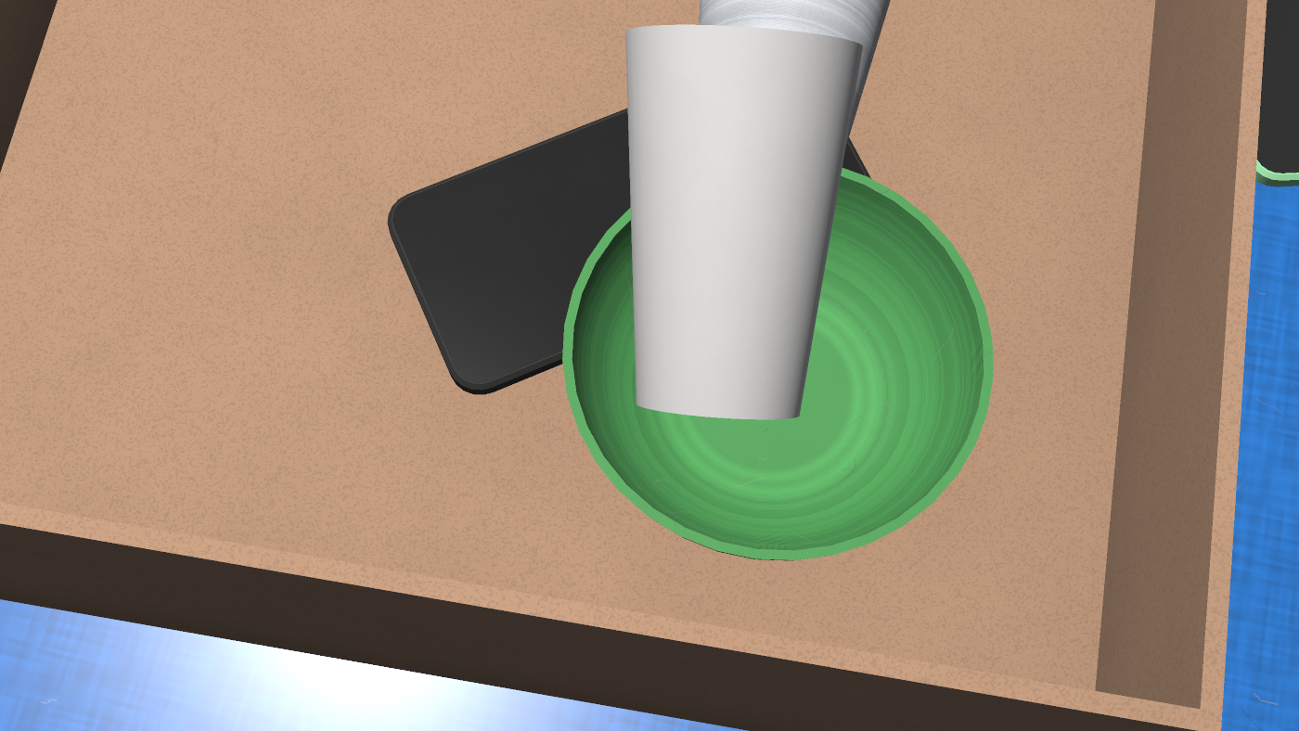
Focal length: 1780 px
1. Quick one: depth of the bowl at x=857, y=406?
58.2 cm
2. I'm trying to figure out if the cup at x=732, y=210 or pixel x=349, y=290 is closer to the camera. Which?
the cup at x=732, y=210
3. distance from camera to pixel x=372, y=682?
56.0 cm
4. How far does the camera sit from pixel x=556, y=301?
59.3 cm
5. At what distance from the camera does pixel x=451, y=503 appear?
57.7 cm
